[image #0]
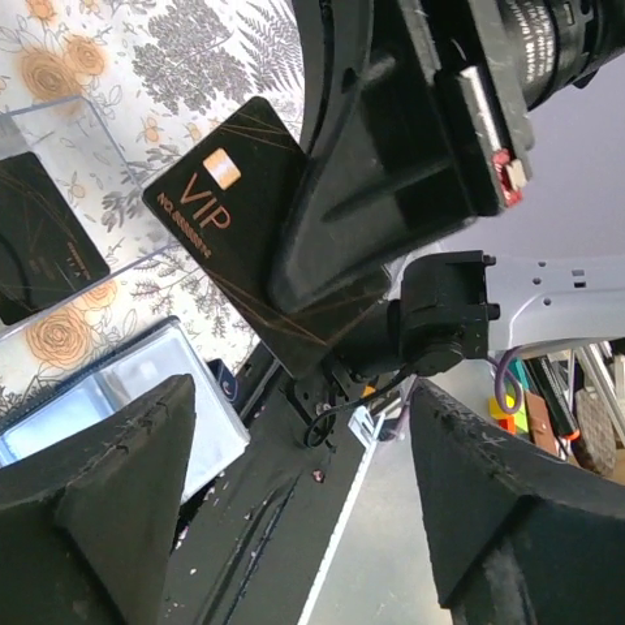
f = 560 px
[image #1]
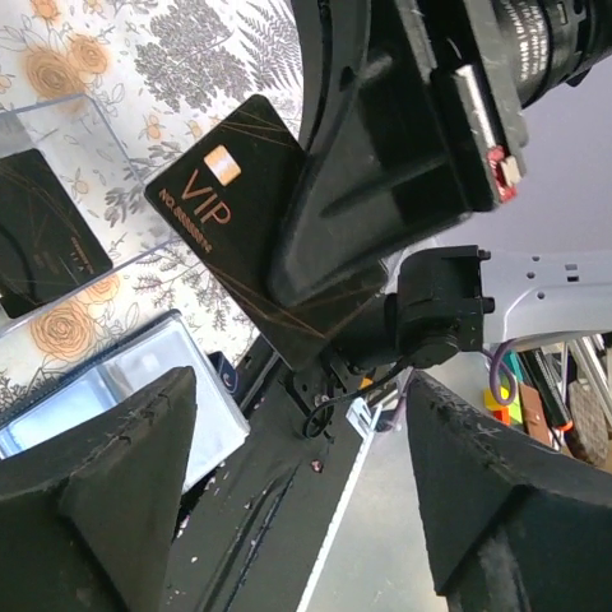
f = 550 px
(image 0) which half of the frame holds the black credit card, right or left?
left
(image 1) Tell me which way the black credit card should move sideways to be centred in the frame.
right
